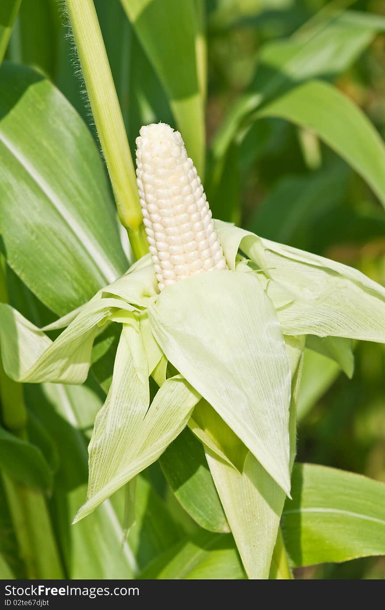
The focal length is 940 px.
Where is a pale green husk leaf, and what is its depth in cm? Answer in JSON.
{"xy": [230, 357], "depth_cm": 54.7}
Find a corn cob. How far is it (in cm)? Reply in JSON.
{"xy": [174, 208], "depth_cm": 58.0}
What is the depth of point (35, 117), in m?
0.73
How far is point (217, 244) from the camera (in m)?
0.60
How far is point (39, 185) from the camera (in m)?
0.72
